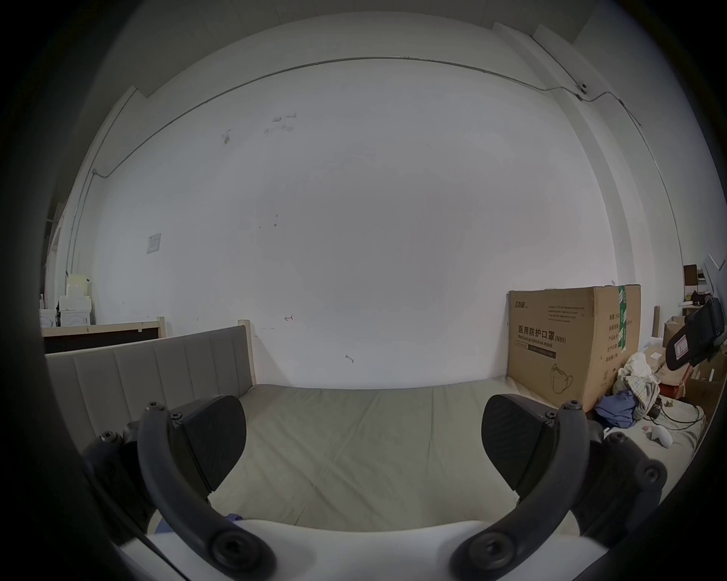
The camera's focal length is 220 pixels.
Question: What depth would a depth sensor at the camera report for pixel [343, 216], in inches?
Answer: 45.0 inches

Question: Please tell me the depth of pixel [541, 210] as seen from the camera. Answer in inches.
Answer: 42.0 inches

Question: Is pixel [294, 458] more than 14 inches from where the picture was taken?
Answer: yep

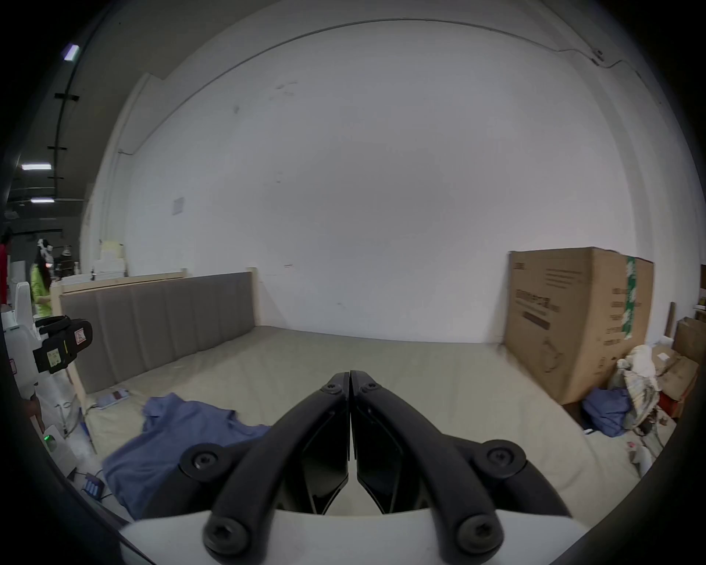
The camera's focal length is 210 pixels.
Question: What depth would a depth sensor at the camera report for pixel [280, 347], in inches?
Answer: 37.7 inches

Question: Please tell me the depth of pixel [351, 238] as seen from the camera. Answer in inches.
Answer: 43.9 inches

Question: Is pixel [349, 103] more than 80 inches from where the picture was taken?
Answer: nope

